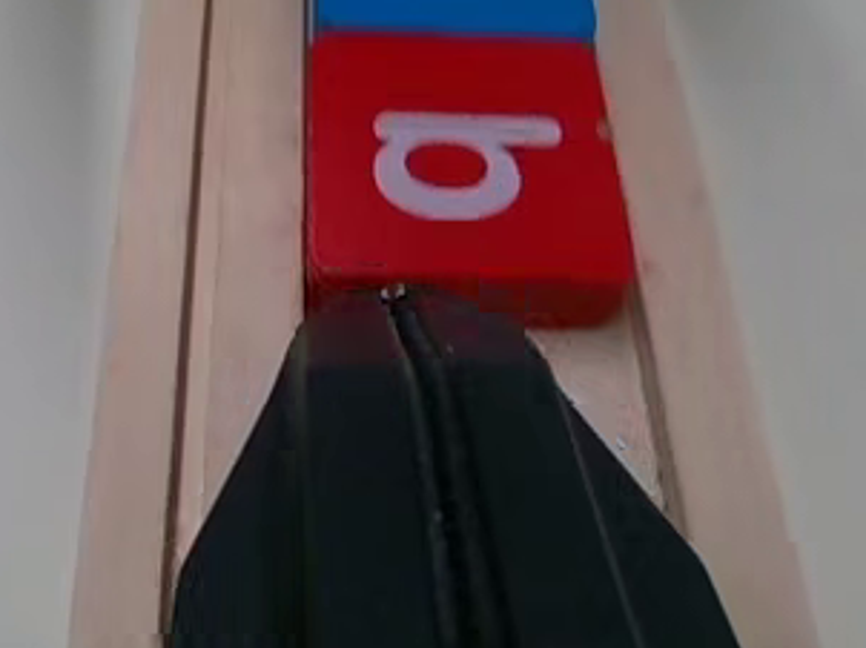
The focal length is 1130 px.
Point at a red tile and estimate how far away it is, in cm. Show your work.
Position in the image: (463, 176)
Edges: (309, 174), (618, 185)
Size in pixels = sqrt((618 - 309)^2 + (185 - 174)^2) = 309 px
Actual size ≈ 3.1 cm
Distance from the camera = focal length * actual size / size in pixels = 1130 * 3.1 / 309 = 11.3 cm
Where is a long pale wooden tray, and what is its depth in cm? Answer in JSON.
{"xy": [202, 308], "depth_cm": 11.2}
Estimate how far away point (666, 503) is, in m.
0.106
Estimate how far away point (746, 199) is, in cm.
13.7
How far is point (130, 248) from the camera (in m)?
0.118
